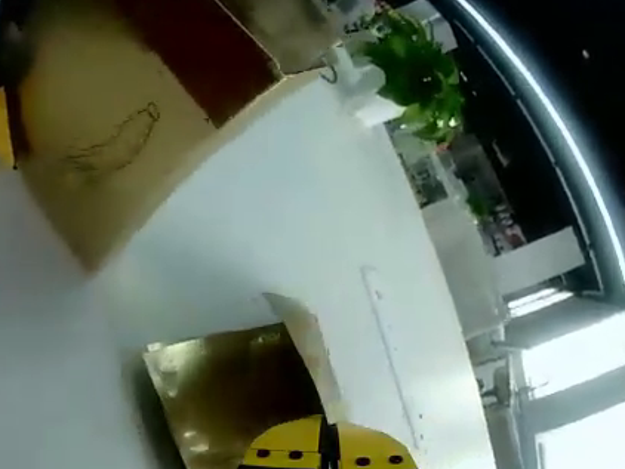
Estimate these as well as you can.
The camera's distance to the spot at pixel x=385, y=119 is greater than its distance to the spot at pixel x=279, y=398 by 0.632m.
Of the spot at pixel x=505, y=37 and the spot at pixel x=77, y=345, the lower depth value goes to the spot at pixel x=77, y=345.
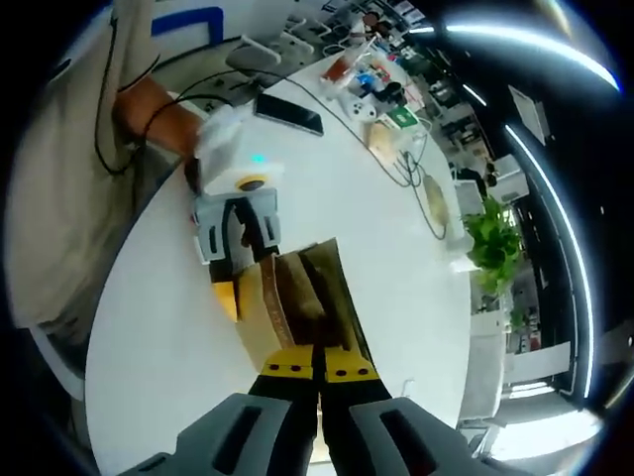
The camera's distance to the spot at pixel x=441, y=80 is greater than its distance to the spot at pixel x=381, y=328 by 3.628m.
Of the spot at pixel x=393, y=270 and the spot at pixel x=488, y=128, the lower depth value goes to the spot at pixel x=393, y=270.
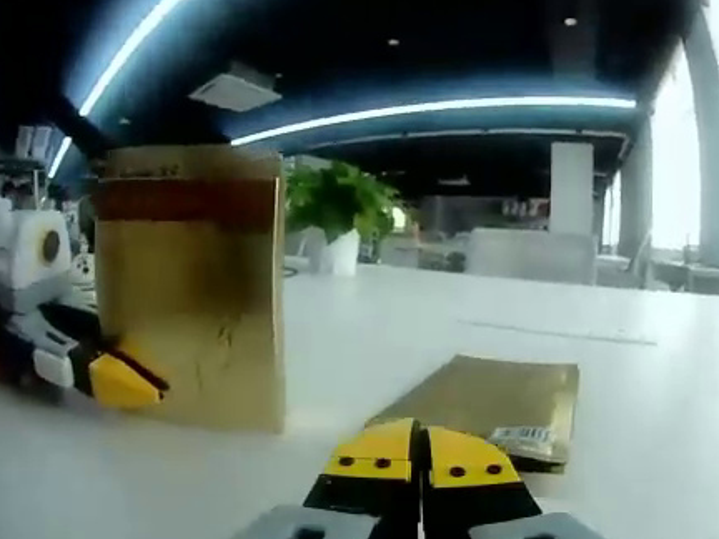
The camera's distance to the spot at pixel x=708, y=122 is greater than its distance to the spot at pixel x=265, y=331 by 1.157m.
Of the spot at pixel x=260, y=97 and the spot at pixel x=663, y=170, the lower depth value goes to the spot at pixel x=663, y=170.
